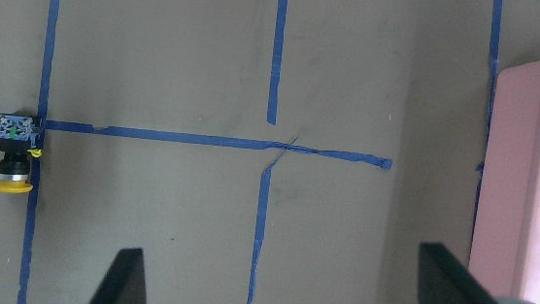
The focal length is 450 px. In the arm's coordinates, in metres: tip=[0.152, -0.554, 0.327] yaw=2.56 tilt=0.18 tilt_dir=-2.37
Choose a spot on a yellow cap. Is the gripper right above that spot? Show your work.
Yellow cap: at (4, 185)
Where the gripper would land: (246, 164)
Error right in the picture ≈ -0.241 m
Error up in the picture ≈ -0.011 m
Picture right, in the arm's axes = (cos(yaw), sin(yaw)) = (cos(2.56), sin(2.56)) = (-0.836, 0.549)
Picture up, in the arm's axes = (-sin(yaw), cos(yaw)) = (-0.549, -0.836)
Move = error right * picture right + error up * picture up = -0.241 * (-0.836, 0.549) + (-0.011) * (-0.549, -0.836) = (0.208, -0.123) m
Goal = tip + move = (0.152, -0.554) + (0.208, -0.123) = (0.360, -0.677) m
Length of the move = sqrt(0.208^2 + (-0.123)^2) = 0.242 m
Lined up (within 0.02 m)? 0.242 >= 0.02, so no
